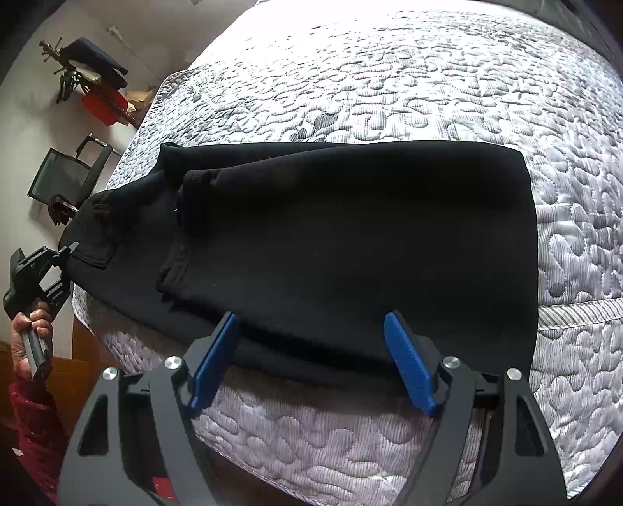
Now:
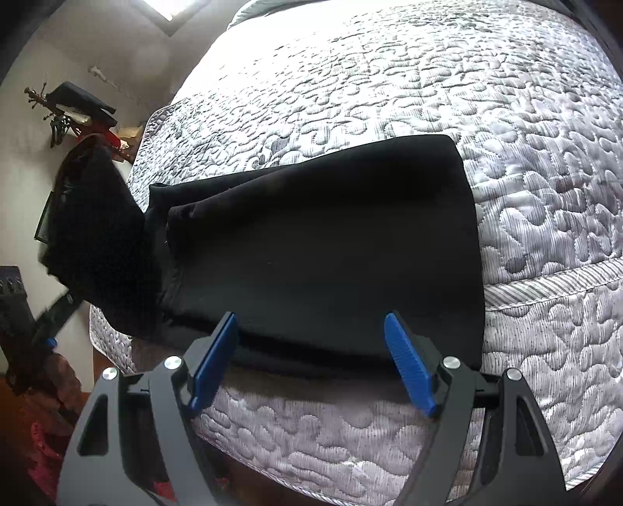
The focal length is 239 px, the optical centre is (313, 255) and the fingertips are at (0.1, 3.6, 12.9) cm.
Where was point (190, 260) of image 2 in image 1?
[201, 238]
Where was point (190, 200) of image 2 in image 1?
[212, 166]
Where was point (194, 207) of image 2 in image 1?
[218, 173]
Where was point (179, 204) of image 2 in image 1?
[199, 168]
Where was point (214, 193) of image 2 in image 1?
[245, 161]
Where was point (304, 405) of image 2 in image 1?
[338, 418]
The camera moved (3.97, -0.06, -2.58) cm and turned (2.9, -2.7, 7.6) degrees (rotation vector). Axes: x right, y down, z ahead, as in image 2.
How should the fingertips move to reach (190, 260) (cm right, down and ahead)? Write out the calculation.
Same point in image 1: (201, 238)
Lens distortion: too large to triangulate
Estimated depth ≈ 21.1 cm
Right of the camera ≈ -12.0 cm
Down from the camera ≈ 0.4 cm
Offset = (right, down, depth) - fingertips = (-12.0, 0.4, 21.1) - (0.1, 3.6, 12.9) = (-12.1, -3.2, 8.2) cm
Between the fingers? no
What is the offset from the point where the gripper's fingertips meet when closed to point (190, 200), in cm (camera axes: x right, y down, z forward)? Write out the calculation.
Same point in image 1: (212, 166)
Lens distortion: too large to triangulate
Estimated depth ≈ 23.0 cm
Right of the camera ≈ -13.4 cm
Down from the camera ≈ -6.0 cm
Offset = (right, down, depth) - fingertips = (-13.4, -6.0, 23.0) - (0.1, 3.6, 12.9) = (-13.5, -9.6, 10.1) cm
Between the fingers? no
